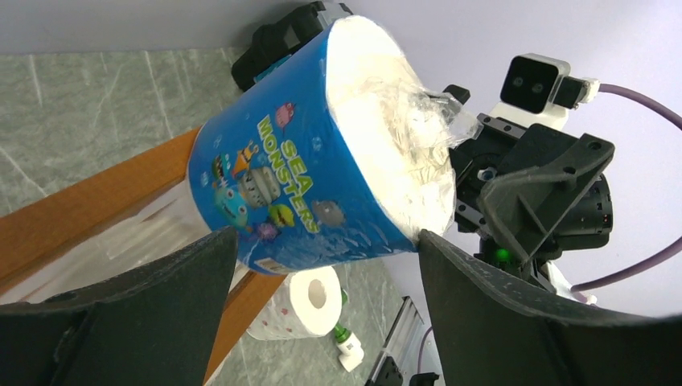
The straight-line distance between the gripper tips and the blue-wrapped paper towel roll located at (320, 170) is 3.2cm.
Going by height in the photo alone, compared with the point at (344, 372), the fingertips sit higher.
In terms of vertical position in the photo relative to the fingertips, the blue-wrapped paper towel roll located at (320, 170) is further up.
